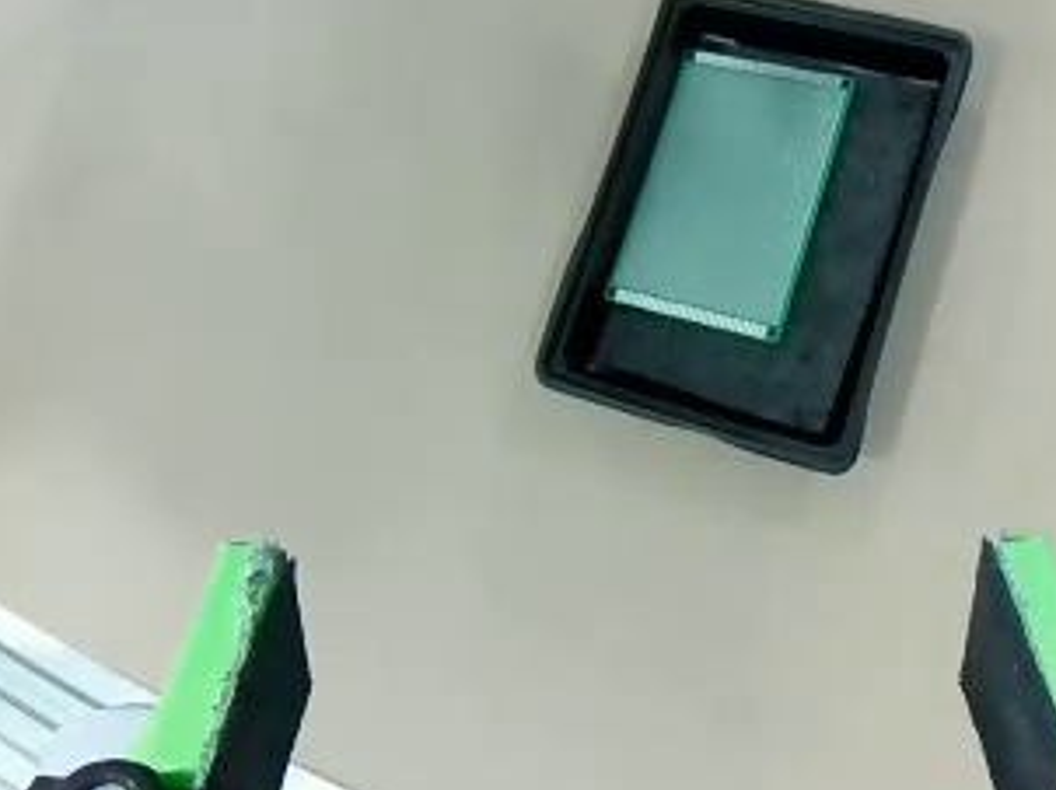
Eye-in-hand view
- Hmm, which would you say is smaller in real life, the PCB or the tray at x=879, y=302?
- the PCB
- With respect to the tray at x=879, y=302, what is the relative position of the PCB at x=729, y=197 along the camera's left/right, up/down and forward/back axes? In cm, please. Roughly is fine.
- 6 cm left / 4 cm up / 4 cm forward
